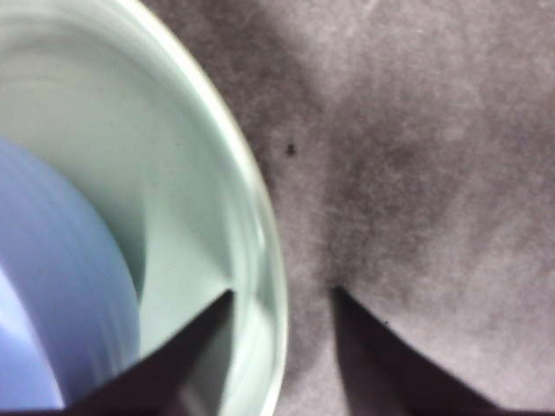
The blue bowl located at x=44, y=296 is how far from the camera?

8.3 cm

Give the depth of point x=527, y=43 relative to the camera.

9.2 cm

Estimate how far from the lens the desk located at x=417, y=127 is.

10.4 cm

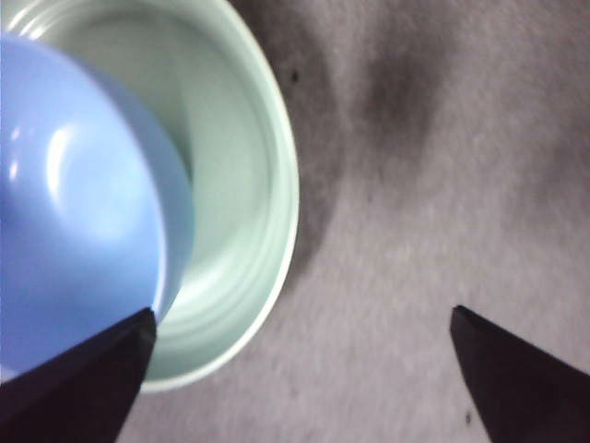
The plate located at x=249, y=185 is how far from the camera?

19.1 cm

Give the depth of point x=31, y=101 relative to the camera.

19.3 cm

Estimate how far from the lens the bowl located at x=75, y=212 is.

21.6 cm

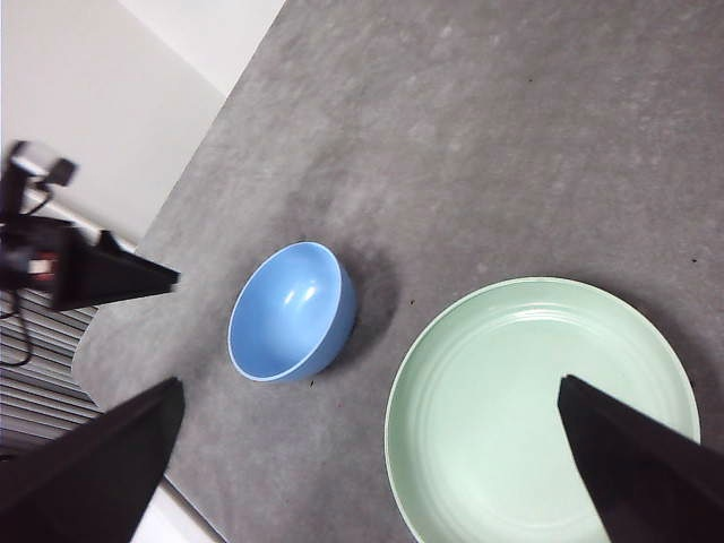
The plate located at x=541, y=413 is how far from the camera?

33.9 cm

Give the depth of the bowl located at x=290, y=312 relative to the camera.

51.4 cm

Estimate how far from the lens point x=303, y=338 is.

49.6 cm

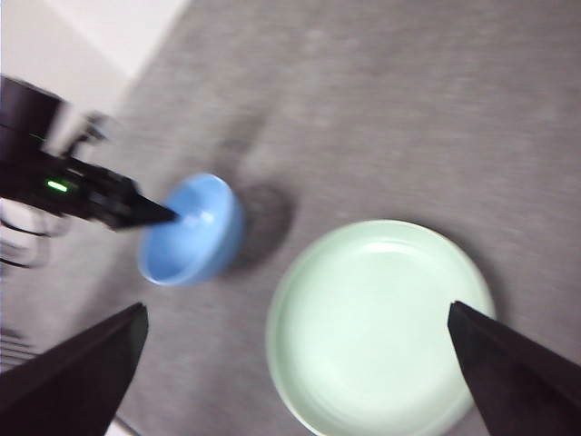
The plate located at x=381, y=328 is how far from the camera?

37.1 cm

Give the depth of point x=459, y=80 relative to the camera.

45.1 cm

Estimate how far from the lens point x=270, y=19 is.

69.6 cm

